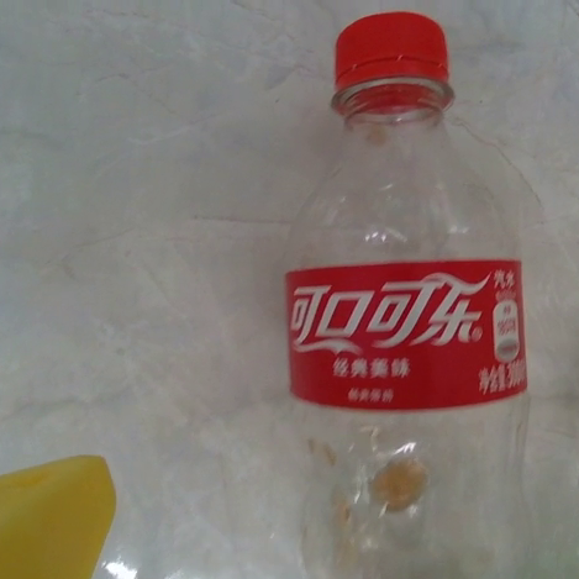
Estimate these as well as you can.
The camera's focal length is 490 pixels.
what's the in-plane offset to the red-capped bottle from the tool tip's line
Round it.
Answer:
1 cm right and 3 cm up.
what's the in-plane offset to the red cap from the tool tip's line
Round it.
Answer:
1 cm right and 8 cm up.
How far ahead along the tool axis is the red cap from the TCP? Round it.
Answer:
6 cm.
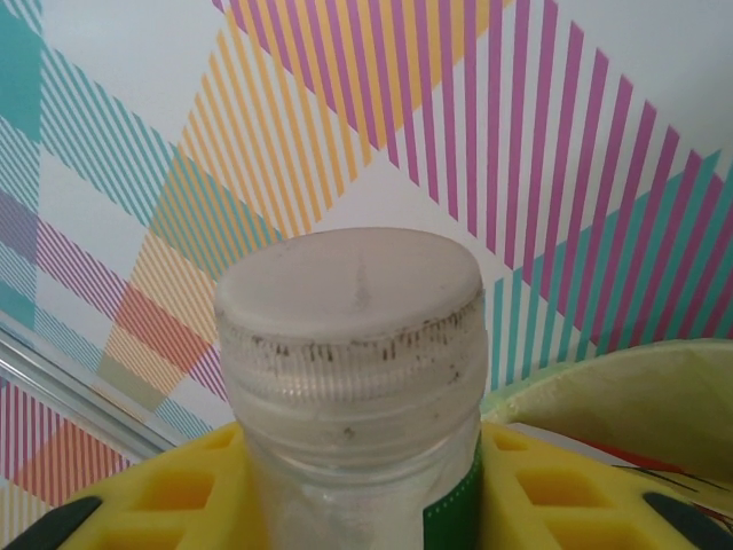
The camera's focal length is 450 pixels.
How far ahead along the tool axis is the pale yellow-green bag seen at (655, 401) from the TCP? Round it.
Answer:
7 cm.
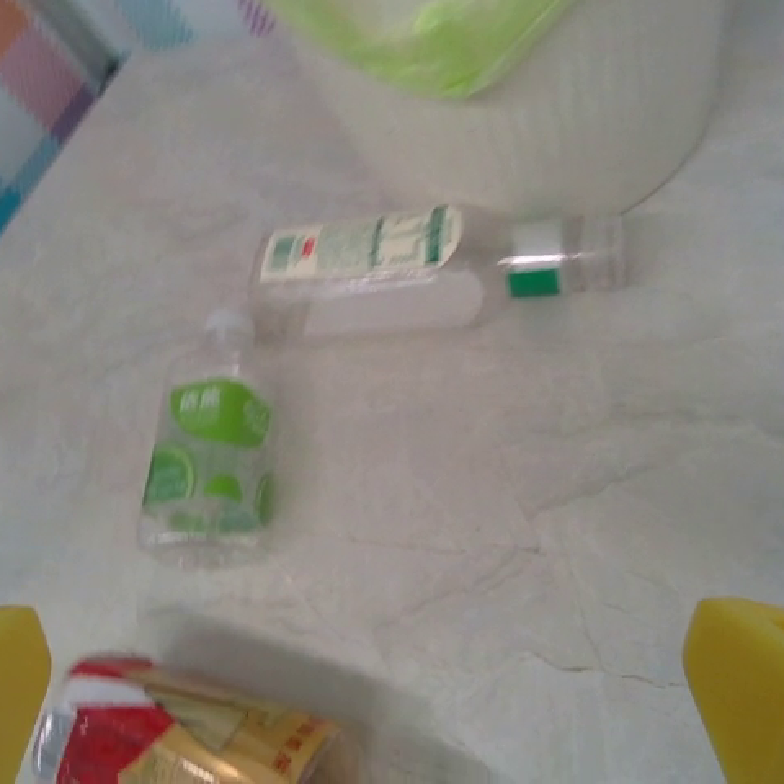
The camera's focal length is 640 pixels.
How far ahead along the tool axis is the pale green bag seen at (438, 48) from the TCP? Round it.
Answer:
23 cm.
